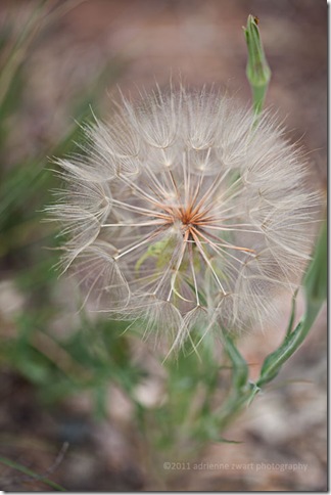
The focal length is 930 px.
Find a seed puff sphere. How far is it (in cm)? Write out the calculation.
Location: (185, 213)
Edge pixels: (58, 196), (308, 229)
Apparent size = √((308 - 58)² + (229 - 196)²) = 252 px
Actual size ≈ 8.2 cm
Distance = focal length · actual size / apparent size = 930 · 8.2 / 252 = 30.3 cm
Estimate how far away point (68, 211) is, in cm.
29.5
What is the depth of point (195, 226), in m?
0.30
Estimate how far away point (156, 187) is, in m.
0.32
